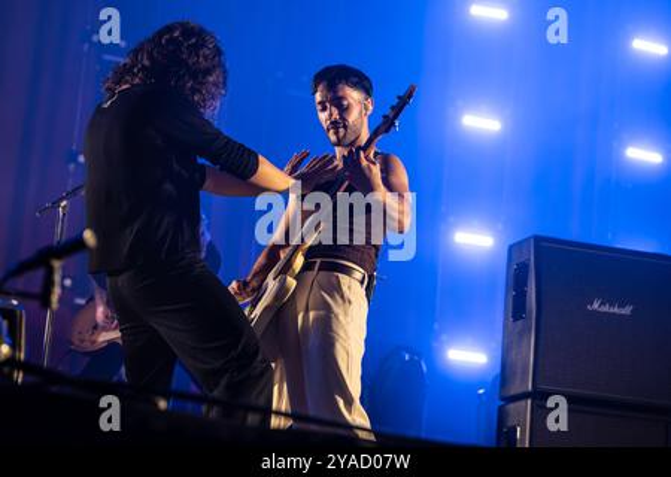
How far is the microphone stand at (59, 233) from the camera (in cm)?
203.9
